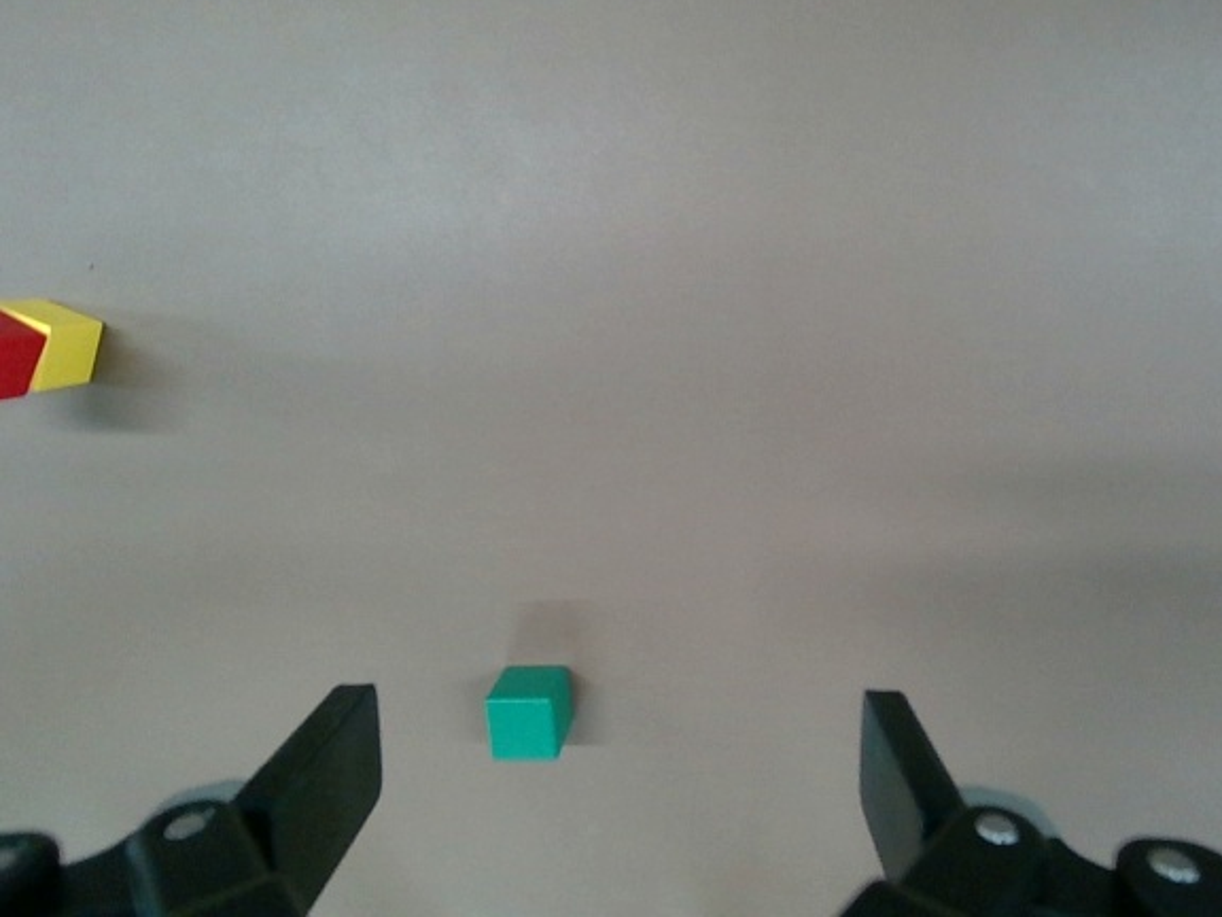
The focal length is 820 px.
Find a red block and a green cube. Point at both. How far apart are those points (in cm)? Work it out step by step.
Red block: pixel (22, 342), depth ≈ 54.9 cm
Green cube: pixel (531, 710), depth ≈ 57.8 cm
Offset across the image ≈ 42.6 cm
Depth offset = 57.8 - 54.9 = 2.9 cm
Straight-line distance = √(offset across the image² + depth offset²) = √(42.6² + 2.9²) = 42.7 cm
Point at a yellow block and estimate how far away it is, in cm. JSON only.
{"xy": [73, 334], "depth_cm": 58.5}
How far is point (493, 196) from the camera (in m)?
0.566
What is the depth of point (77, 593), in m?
0.649
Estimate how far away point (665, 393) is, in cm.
58.0
